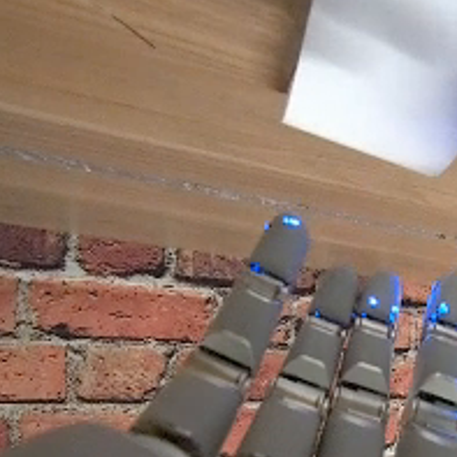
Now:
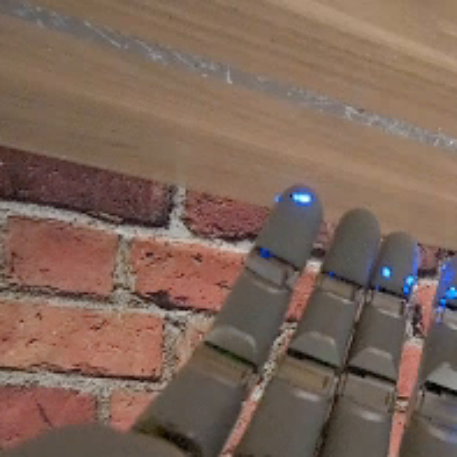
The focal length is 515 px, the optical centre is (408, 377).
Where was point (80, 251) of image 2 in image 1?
out of view
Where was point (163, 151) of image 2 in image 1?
[51, 209]
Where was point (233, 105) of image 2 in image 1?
[97, 183]
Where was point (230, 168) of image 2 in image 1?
[111, 220]
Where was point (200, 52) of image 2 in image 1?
[60, 155]
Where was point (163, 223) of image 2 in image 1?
[59, 265]
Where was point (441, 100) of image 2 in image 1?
[250, 180]
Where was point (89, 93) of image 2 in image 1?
out of view
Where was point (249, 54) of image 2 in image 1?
[97, 157]
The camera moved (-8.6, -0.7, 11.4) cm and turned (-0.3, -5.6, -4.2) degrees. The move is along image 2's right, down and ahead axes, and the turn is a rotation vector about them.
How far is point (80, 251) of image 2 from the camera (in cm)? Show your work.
Match in image 1: out of view, so can't triangulate
Estimated depth ≈ 47.8 cm
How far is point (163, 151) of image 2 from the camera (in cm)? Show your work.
Match in image 1: (51, 209)
Lens distortion: small, but non-square pixels can throw off triangulation
Estimated depth ≈ 40.8 cm
